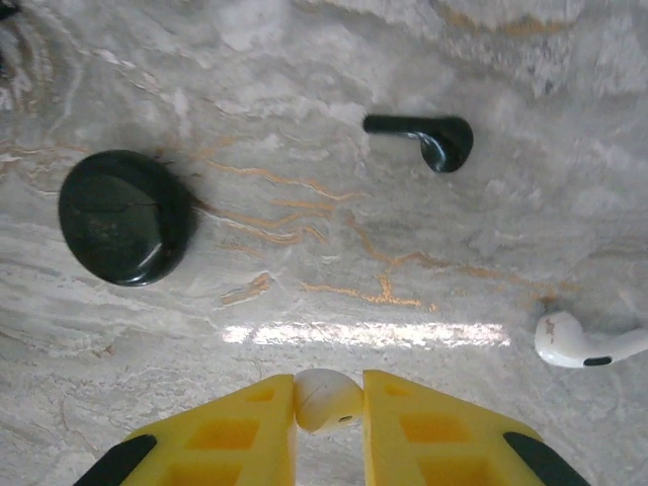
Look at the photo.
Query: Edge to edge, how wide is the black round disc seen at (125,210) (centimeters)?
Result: approximately 4.8 cm
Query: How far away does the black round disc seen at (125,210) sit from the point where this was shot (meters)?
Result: approximately 0.132 m
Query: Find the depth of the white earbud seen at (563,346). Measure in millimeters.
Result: approximately 116 mm
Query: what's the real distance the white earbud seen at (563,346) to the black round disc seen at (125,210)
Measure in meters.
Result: approximately 0.145 m
